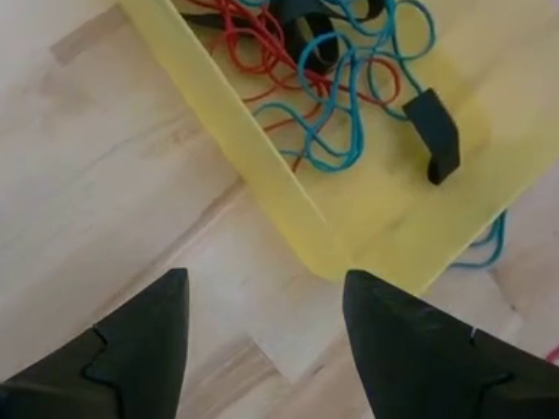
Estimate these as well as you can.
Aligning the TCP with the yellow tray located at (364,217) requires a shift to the right.
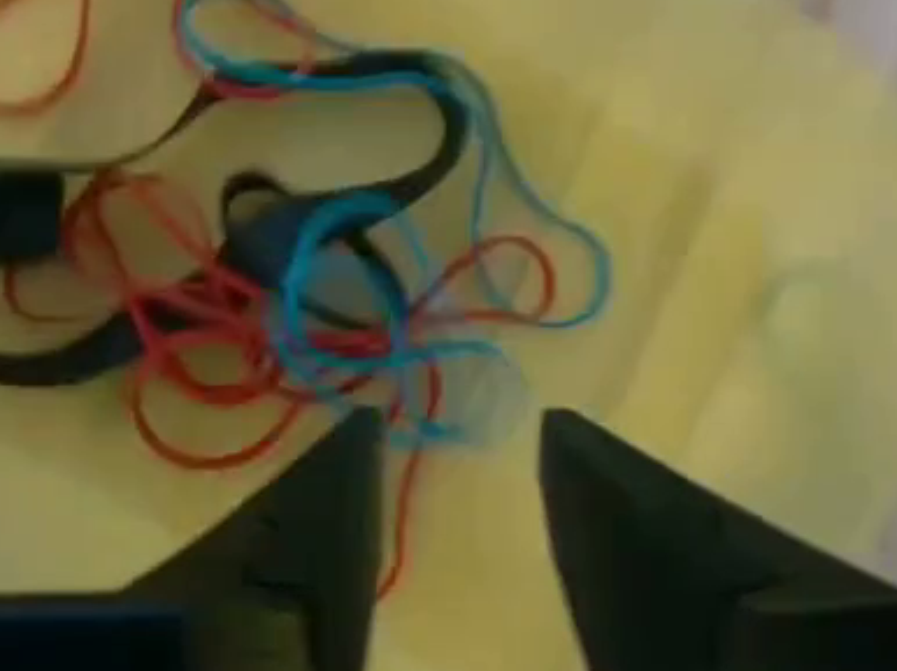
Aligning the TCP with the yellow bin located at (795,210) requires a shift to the right.
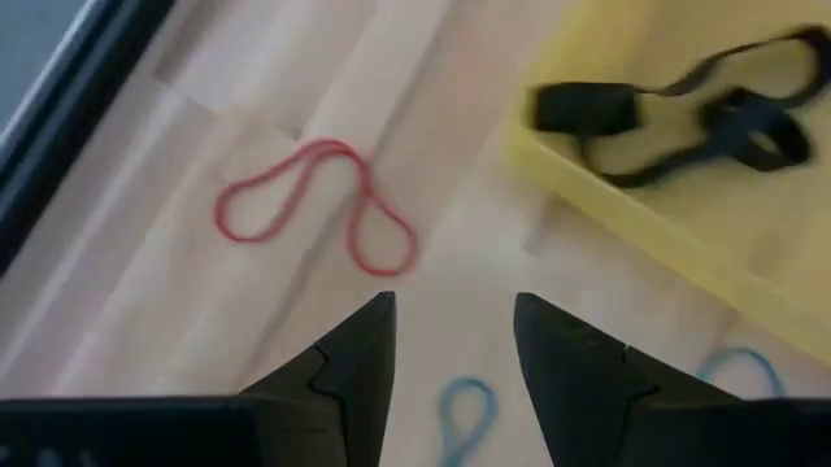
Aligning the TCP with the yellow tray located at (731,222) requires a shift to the right.
